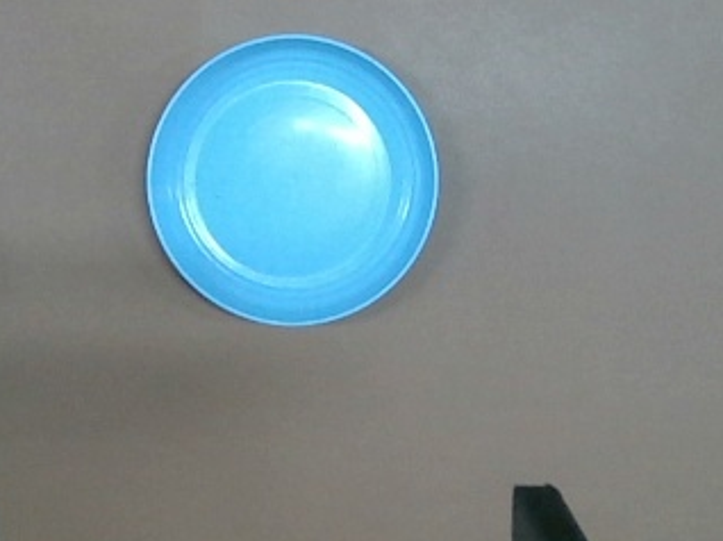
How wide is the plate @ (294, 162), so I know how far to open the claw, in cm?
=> 19.6 cm
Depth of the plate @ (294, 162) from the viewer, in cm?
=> 61.1 cm
